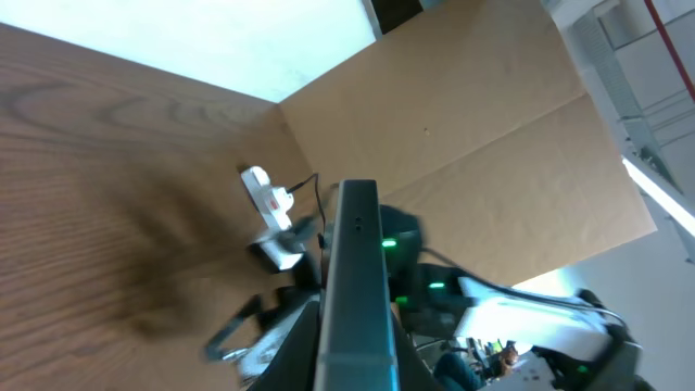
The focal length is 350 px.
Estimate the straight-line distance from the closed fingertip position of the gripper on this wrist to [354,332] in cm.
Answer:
2.6

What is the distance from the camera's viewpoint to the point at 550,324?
1.282 feet

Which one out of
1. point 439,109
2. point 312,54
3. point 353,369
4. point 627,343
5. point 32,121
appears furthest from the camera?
point 439,109

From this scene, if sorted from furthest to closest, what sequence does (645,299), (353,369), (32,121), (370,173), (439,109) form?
(645,299)
(370,173)
(439,109)
(32,121)
(353,369)

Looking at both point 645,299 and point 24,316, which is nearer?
point 24,316

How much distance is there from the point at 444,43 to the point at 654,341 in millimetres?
3666

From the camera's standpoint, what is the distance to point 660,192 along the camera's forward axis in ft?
8.389

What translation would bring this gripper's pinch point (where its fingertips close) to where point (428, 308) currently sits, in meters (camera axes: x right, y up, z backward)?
(0.085, -0.088, -0.283)

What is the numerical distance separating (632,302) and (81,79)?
405.7 centimetres

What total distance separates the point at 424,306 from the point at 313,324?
327 mm

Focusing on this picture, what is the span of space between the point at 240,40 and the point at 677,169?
3236 mm

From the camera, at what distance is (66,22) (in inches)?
16.35

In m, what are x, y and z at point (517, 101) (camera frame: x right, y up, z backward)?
(0.446, 0.252, -0.937)

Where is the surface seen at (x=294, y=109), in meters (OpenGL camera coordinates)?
(-0.172, 0.268, -1.090)

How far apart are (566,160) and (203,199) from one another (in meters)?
0.891

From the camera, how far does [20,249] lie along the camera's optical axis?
0.292 m

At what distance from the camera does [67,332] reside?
0.295 metres

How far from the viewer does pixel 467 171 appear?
991 millimetres

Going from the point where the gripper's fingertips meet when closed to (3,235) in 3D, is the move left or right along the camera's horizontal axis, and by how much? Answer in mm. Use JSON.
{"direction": "left", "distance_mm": 283}

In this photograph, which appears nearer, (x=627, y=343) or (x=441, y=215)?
(x=627, y=343)

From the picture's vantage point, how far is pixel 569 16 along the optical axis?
2.720m

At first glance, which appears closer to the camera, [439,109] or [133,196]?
[133,196]

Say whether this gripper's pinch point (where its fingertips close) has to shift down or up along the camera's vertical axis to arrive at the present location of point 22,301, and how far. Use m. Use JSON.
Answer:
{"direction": "down", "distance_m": 0.050}

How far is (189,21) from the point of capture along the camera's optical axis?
20.74 inches

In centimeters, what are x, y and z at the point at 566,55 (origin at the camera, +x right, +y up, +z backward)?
(55.3, 35.8, -89.5)

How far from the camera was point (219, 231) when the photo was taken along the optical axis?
548mm

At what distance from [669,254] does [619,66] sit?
5.577ft
